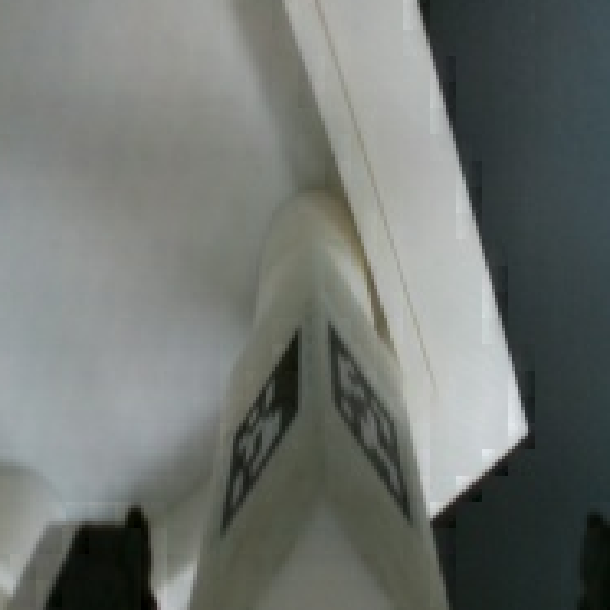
Along the viewing direction, how far away is the spot at pixel 77,244? Give it in millimeters. Roughly is fine. Spell it out.
one hundred sixty-three millimetres
What is the depth value of the spot at pixel 165,93? Give it in millimeters. Roughly is fine. Spell it out.
one hundred fifty-two millimetres
Give me the depth of the spot at pixel 542,293. Give it in millimeters. Roughly is fine. Spell it out.
one hundred sixty-seven millimetres
Depth estimate for the spot at pixel 546,162, please. Give it in millimeters. Roughly is fine. Spell it out.
one hundred fifty-seven millimetres
Q: distance between the spot at pixel 546,162 and the spot at pixel 549,11? Give it in millimeters. Roughly is fine. Spell it out.
twenty-six millimetres
How far would I have to move to get from the spot at pixel 165,93 to the spot at pixel 542,293 in a straight line? Give it in millimeters. Roughly is fine. Spell it out.
one hundred twenty-four millimetres
What depth does the camera see the spot at pixel 549,11 at? Give it in millimeters. Roughly is fine. Spell it out.
one hundred forty-seven millimetres
How far is the spot at pixel 103,116 from me, looking through this camera? Give it in millimeters. Roughly is fine. Spell it out.
one hundred fifty-four millimetres
